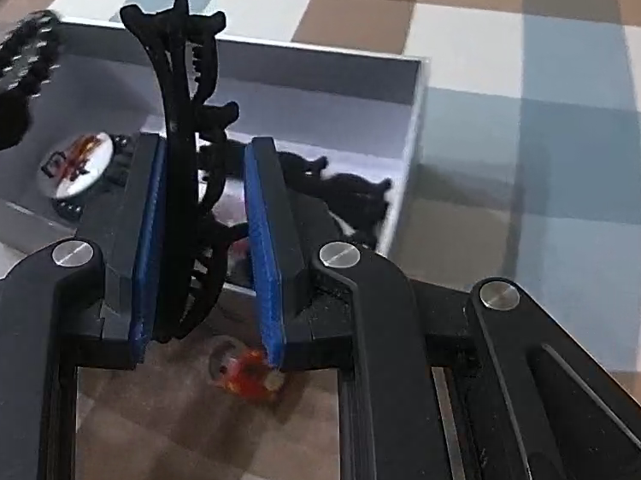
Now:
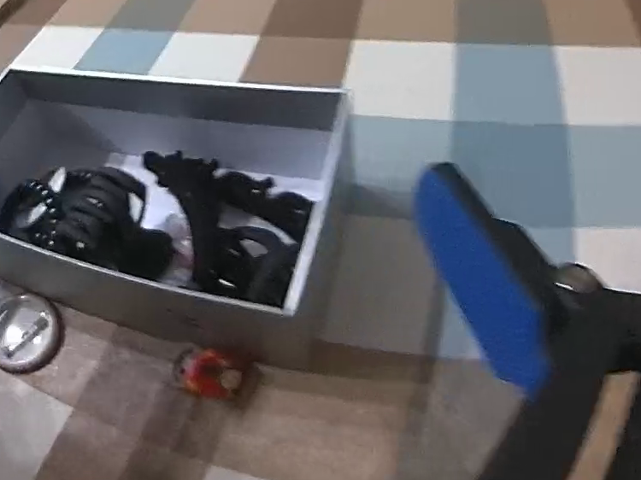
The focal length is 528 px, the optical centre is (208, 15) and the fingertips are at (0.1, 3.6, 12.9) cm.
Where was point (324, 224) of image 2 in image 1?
[401, 207]
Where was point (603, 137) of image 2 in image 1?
out of view
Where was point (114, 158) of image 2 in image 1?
[152, 122]
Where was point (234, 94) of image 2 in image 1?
[297, 56]
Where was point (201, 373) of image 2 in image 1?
[241, 372]
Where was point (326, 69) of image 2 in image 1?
[386, 33]
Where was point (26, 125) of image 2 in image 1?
[59, 82]
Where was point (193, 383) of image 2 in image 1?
[232, 382]
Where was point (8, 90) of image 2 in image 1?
[40, 42]
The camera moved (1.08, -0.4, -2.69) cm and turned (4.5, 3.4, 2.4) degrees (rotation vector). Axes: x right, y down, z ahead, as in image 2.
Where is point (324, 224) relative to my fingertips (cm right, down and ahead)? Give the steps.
Same point in image 1: (401, 207)
Lens distortion: too large to triangulate
Estimated depth ≈ 16.2 cm
Right of the camera ≈ 3.8 cm
Down from the camera ≈ 6.9 cm
Offset = (right, down, depth) − fingertips = (3.8, 6.9, 16.2) − (0.1, 3.6, 12.9) = (3.7, 3.3, 3.3) cm
Would closing now pinch that exact spot? no
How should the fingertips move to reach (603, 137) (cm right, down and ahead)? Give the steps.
Same point in image 1: out of view, so can't triangulate
Estimated depth ≈ 20.6 cm
Right of the camera ≈ 20.0 cm
Down from the camera ≈ 6.1 cm
Offset = (right, down, depth) − fingertips = (20.0, 6.1, 20.6) − (0.1, 3.6, 12.9) = (19.9, 2.5, 7.7) cm
Would closing now pinch that exact spot? no
